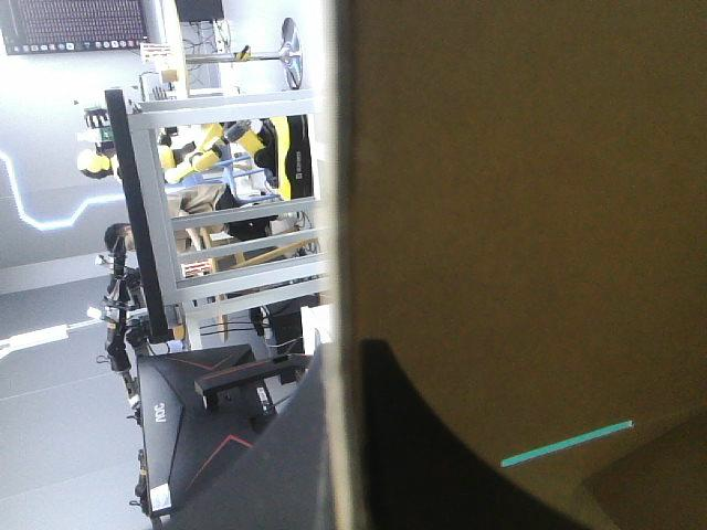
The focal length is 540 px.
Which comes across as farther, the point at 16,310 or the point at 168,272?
the point at 16,310

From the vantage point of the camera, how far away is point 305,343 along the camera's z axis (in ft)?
5.523

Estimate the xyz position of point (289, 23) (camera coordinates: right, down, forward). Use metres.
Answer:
(-0.335, -1.214, 3.110)

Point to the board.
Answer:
(518, 221)

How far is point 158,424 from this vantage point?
1.442 meters

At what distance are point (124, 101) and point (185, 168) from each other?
1356mm

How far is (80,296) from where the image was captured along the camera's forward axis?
4327 mm

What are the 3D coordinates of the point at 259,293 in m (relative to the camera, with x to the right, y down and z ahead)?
(-0.298, 0.184, 1.803)

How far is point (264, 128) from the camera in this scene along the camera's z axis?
2897 millimetres

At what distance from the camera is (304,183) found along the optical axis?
2.995 metres

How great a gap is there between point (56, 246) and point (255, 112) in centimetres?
371.5

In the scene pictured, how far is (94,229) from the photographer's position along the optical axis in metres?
4.607

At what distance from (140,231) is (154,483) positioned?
64.6 centimetres

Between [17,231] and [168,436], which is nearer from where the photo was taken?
[168,436]

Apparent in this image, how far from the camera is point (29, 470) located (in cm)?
301.4

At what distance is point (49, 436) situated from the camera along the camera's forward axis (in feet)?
10.567

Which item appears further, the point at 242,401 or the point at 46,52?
the point at 46,52

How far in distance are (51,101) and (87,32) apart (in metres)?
0.612
